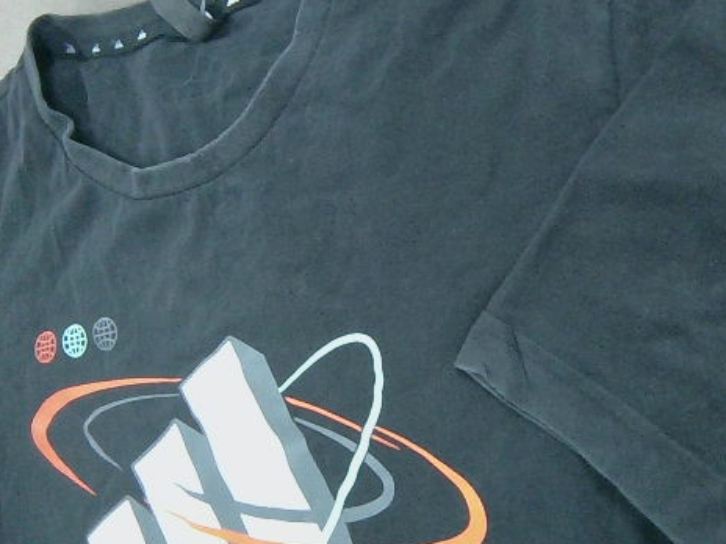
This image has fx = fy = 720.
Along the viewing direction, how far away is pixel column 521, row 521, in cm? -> 26.6 cm
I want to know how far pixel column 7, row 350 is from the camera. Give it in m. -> 0.415 m
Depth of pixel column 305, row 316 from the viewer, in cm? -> 32.1 cm
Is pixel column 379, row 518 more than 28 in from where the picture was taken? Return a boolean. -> false
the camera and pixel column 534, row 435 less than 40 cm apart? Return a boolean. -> true
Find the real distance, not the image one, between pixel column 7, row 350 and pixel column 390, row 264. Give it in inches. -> 9.6 in
